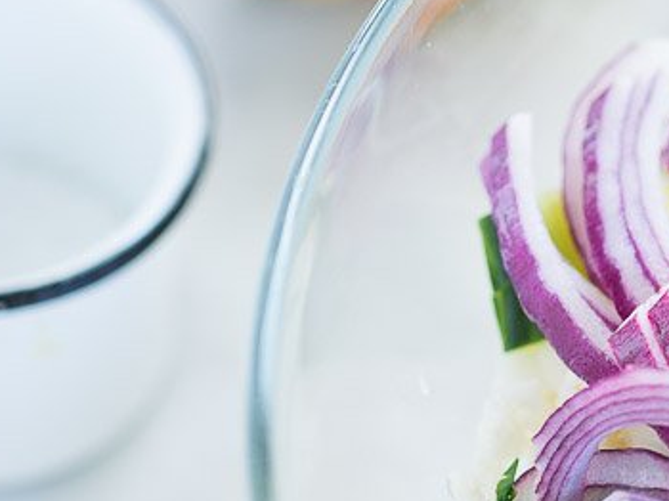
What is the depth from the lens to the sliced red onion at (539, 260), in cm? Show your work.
Edge pixels: (491, 139), (602, 378)
Actual size across the view ~ 3.0 cm
Size in pixels = sqrt((602 - 491)**2 + (378 - 139)**2) = 264 px
Focal length ~ 3540 px
Distance = focal length * actual size / size in pixels = 3540 * 3.0 / 264 = 40.2 cm
